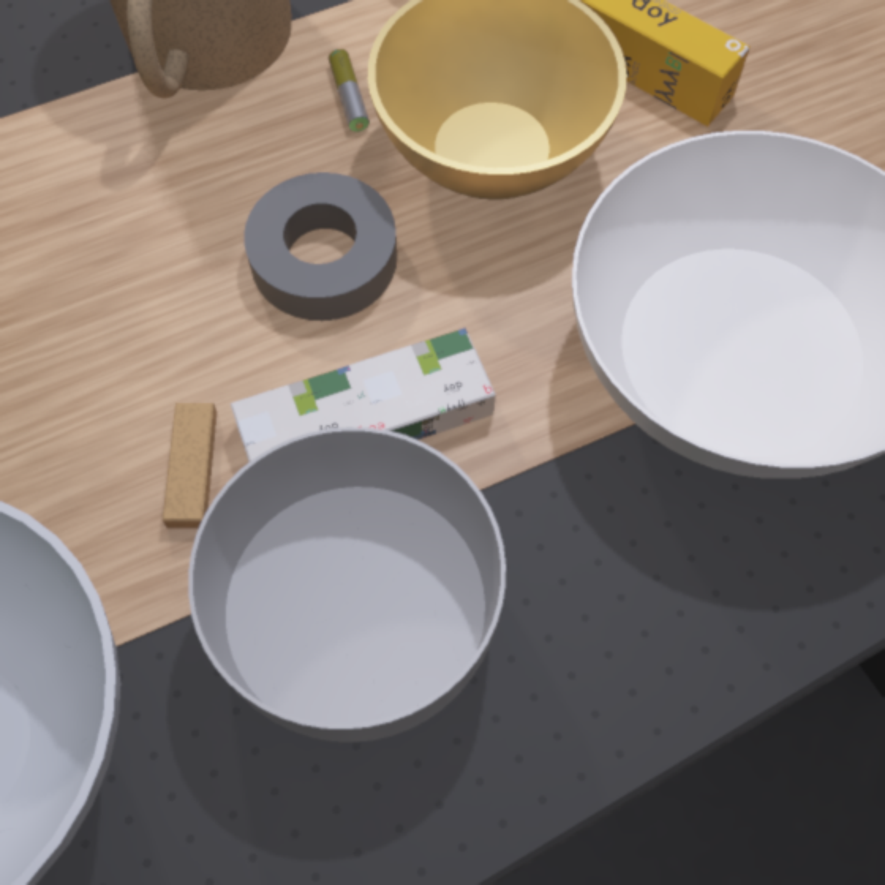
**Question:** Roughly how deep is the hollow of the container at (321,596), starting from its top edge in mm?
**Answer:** about 43 millimetres

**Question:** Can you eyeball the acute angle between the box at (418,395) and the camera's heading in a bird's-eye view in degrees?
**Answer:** about 69 degrees

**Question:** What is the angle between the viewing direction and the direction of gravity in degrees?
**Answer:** about 26 degrees

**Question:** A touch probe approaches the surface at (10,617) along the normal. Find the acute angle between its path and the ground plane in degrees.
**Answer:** about 49 degrees

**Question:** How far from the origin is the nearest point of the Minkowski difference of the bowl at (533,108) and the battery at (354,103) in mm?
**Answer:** about 22 millimetres

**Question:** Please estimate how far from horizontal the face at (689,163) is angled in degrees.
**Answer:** about 75 degrees

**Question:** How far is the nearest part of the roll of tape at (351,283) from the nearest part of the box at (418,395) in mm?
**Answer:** about 33 millimetres

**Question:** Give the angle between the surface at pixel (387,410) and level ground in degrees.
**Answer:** about 0 degrees

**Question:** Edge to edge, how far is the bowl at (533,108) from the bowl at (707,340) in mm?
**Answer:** about 19 millimetres

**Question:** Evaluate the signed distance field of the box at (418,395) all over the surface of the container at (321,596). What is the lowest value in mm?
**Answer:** about 6 millimetres

